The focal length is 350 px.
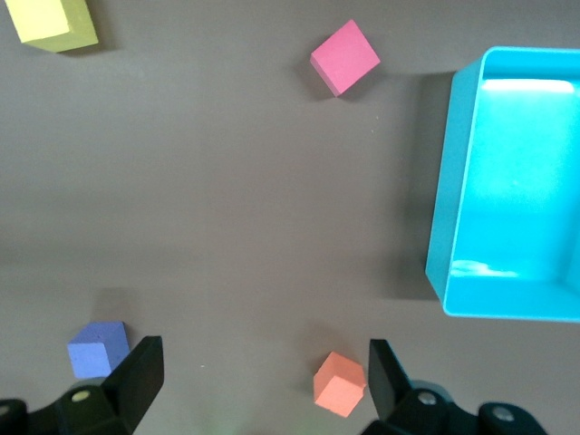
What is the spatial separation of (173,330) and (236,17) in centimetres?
48.5

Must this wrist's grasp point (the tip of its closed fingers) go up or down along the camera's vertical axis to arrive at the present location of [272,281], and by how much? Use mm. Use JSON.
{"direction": "down", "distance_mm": 39}

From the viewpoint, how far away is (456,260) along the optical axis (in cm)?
53.4

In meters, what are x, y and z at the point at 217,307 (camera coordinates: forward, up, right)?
(0.571, -0.145, -0.121)

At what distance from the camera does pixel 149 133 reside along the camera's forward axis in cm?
50.0

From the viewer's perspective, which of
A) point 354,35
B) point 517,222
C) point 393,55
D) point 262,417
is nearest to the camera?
point 354,35

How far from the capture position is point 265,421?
2.065 ft

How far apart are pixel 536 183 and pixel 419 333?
11.37 inches

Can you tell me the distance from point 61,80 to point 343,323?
552mm

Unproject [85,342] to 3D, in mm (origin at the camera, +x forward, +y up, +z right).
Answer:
(537, -191, -319)

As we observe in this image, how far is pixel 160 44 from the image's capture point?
468 mm

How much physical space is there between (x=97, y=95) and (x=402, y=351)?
61.1 centimetres

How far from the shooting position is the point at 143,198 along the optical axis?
1.724 feet

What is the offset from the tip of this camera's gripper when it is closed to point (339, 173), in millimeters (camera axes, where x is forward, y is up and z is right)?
(343, 125, 79)

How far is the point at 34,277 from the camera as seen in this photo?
56.6 cm

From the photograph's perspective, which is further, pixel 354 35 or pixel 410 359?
pixel 410 359

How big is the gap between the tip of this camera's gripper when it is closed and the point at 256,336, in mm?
443

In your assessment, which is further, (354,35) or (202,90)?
(202,90)

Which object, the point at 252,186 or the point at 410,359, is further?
the point at 410,359

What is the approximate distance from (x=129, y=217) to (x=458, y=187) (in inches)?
18.35

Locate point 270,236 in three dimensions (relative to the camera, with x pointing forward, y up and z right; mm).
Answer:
(535, -26, -33)

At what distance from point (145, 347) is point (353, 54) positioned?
390 mm

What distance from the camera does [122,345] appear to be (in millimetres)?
579

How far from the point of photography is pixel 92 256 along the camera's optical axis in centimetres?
55.3

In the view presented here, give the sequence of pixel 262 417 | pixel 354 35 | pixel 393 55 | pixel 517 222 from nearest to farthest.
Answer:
pixel 354 35 < pixel 393 55 < pixel 517 222 < pixel 262 417

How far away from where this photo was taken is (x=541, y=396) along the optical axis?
1.961 feet

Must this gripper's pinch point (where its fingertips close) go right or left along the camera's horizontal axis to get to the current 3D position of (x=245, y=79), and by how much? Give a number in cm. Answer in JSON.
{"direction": "left", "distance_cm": 5.3}
